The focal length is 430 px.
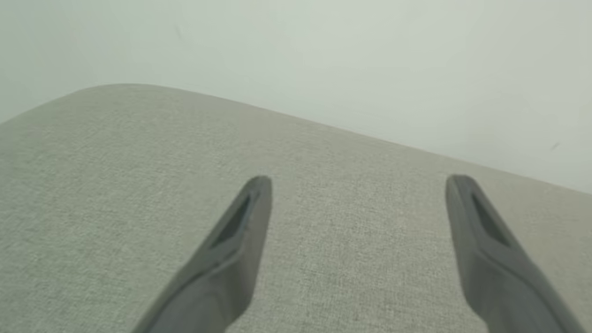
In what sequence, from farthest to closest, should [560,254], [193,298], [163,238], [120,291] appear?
[560,254], [163,238], [120,291], [193,298]

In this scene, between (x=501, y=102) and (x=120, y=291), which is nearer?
(x=120, y=291)

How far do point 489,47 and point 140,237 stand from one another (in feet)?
1.663

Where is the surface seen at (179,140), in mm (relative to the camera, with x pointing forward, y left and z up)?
(396, 101, 23)

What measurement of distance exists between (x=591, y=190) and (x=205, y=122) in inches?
23.04

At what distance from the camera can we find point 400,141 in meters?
0.648

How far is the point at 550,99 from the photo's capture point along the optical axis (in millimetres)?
574

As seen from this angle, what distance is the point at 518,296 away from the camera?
6.8cm

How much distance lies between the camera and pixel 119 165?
1.144ft

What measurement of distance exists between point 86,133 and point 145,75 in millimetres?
315

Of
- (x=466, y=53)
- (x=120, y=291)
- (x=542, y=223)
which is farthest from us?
(x=466, y=53)

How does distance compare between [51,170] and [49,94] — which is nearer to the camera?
[51,170]

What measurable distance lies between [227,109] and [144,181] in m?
0.181

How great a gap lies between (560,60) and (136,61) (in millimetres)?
616

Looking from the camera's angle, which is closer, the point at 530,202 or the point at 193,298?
the point at 193,298

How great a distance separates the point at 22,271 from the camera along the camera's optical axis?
0.250 m

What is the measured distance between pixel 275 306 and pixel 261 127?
0.239 metres

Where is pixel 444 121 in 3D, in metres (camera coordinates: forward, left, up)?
(0.620, -0.225, 0.068)

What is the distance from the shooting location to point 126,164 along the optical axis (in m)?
0.352

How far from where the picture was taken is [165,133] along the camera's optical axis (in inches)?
16.01

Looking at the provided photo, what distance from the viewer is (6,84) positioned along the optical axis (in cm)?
74.4

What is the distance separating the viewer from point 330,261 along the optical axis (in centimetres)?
27.8

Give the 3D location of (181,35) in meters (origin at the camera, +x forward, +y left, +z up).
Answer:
(0.647, 0.162, 0.189)
